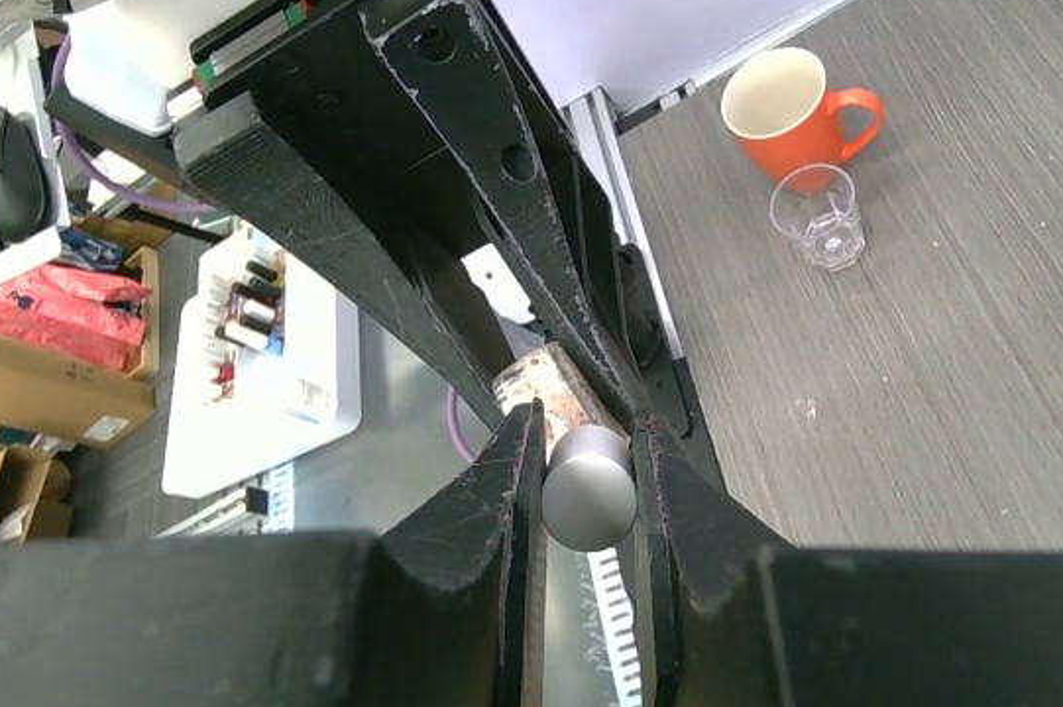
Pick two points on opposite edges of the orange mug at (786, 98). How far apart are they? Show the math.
Physical size ≈ 11.2 cm
Opposite edges: (749, 61), (847, 159)
Size in the image = √((847 - 749)² + (159 - 61)²) = 139 px
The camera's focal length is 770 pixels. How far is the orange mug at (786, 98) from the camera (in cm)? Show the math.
Distance = focal length · physical size / size in the image = 770 · 11.2 / 139 = 62.0 cm
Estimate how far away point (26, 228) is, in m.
0.578
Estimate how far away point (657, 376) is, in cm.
64.8
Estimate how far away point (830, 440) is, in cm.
56.6
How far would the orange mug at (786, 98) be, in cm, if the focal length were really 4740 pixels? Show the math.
Distance = focal length · physical size / size in the image = 4740 · 11.2 / 139 = 381.9 cm
